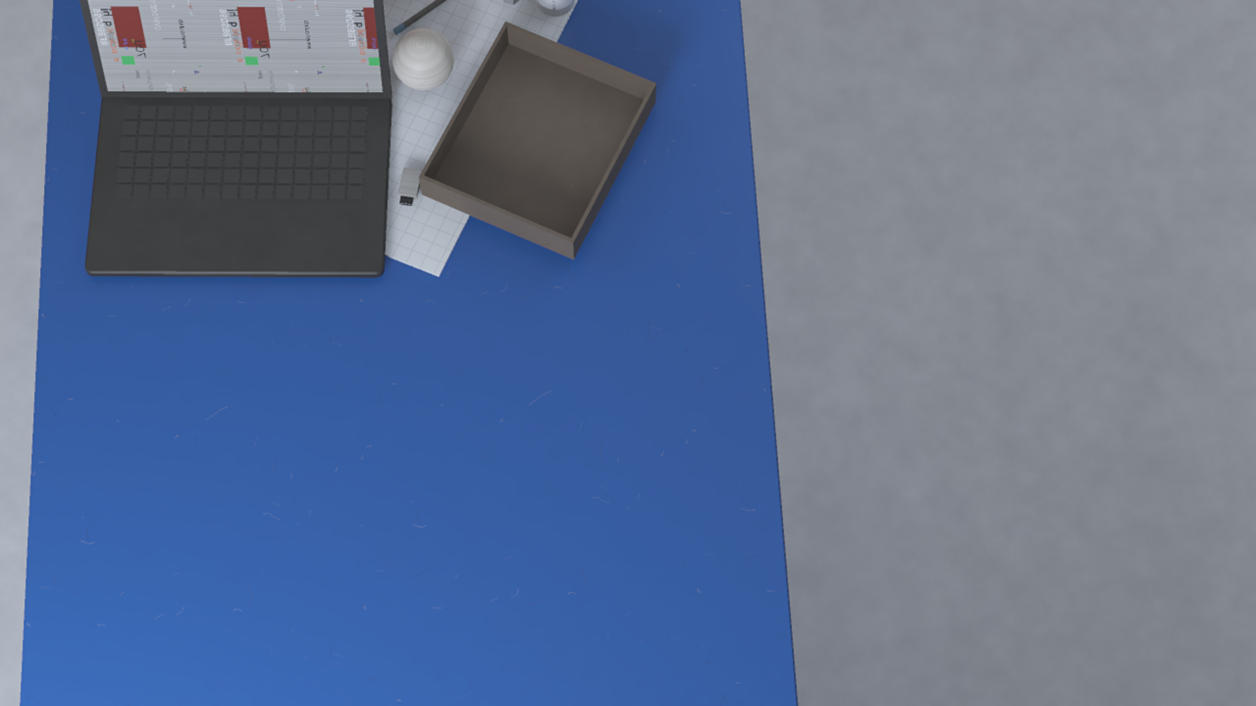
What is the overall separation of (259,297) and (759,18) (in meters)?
1.365

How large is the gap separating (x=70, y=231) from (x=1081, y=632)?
1.529 meters

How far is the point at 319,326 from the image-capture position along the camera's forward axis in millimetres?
2380

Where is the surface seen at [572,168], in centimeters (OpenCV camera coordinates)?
(-6.0, -19.9, 244.4)

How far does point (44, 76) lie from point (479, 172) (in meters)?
1.300

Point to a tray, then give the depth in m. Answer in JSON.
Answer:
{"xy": [538, 139], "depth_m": 2.456}

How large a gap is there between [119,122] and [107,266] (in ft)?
0.559

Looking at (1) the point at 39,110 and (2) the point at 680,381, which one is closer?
(2) the point at 680,381

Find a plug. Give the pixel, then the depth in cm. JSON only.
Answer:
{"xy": [409, 186], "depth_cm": 242.9}

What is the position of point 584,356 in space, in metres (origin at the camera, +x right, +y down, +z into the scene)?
(-0.046, 0.004, 2.369)

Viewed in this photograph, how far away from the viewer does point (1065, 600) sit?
3.184 meters

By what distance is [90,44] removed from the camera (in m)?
2.408

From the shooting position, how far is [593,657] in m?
2.249

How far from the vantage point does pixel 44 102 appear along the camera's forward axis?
3.472 m

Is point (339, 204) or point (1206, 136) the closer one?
point (339, 204)

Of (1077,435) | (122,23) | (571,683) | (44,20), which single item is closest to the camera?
(571,683)

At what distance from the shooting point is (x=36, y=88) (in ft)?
11.419

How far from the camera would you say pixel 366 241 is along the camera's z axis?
2.401 meters

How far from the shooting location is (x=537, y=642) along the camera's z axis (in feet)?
7.397
